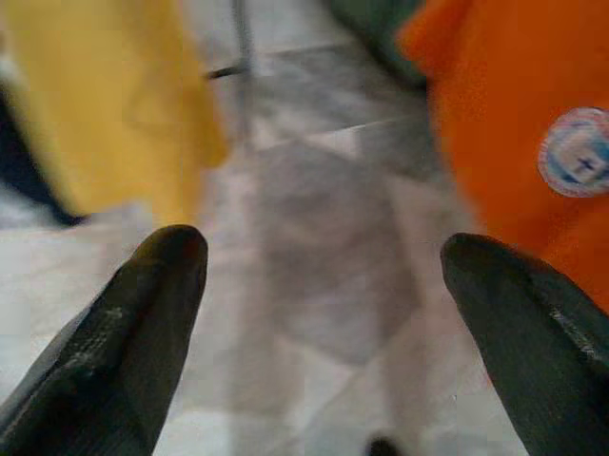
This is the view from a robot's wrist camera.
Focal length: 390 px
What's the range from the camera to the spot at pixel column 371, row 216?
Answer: 83.2 centimetres
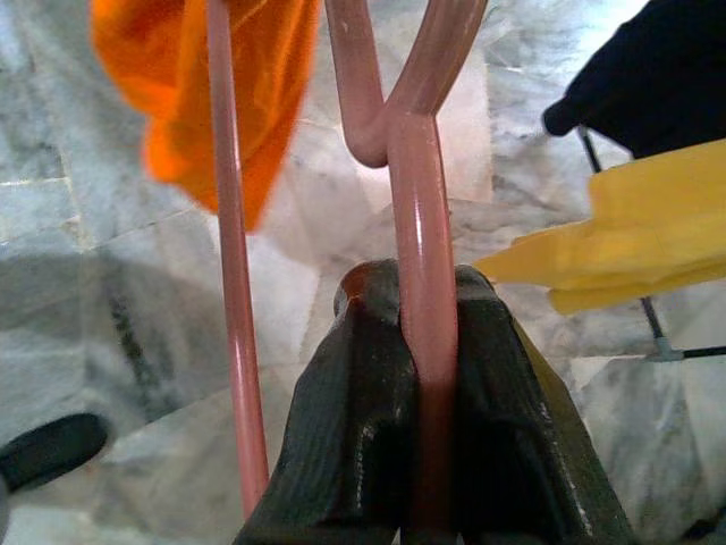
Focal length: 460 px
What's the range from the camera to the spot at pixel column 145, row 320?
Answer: 66.8 centimetres
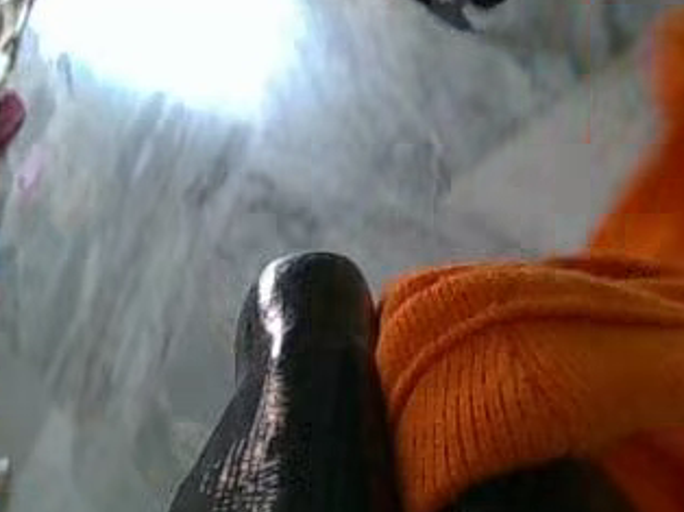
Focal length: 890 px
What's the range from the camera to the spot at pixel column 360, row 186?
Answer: 124.5 centimetres
